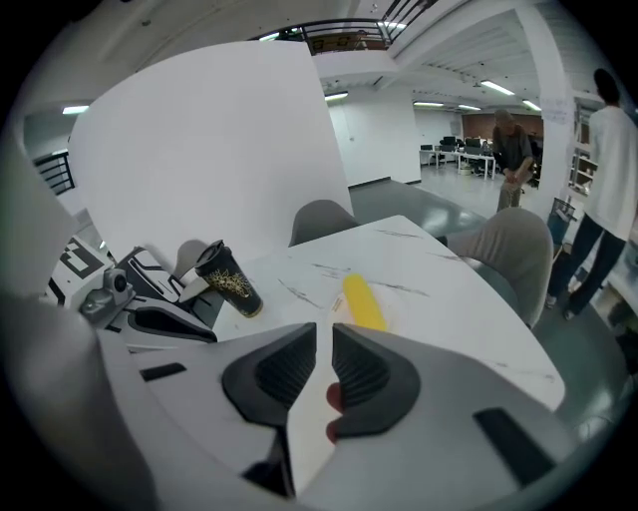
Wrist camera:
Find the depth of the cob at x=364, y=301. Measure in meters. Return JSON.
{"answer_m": 0.26}
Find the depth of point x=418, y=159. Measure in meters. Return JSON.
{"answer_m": 3.50}
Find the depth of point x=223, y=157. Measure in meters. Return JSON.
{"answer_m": 1.00}
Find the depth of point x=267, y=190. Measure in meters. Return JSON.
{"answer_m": 1.21}
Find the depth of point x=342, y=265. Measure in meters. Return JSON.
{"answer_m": 0.42}
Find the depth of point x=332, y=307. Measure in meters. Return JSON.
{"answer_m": 0.32}
